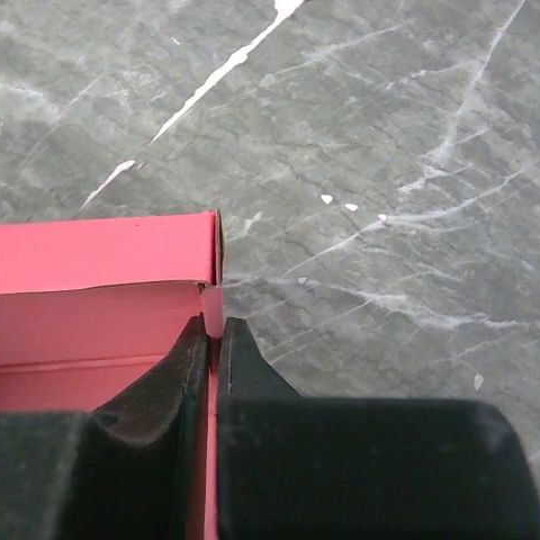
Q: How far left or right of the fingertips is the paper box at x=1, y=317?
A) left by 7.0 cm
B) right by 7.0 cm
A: A) left by 7.0 cm
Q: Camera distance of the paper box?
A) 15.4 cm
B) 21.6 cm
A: A) 15.4 cm
